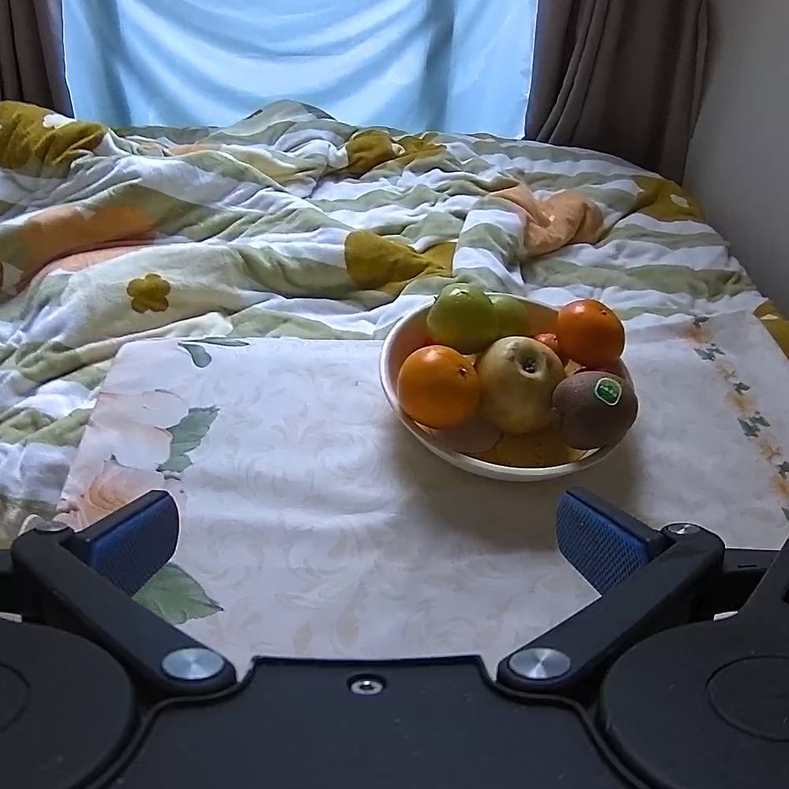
Query: Scanning the image like a line of English text, which would you come to first, the big orange seen at 437,381 or the kiwi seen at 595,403?
Result: the big orange
Query: Taking error as where the robot ended minus where it should be, in image x increasing rightward: if it should be at the big orange seen at 437,381 but ended at the kiwi, is the error negative or positive?
Result: positive
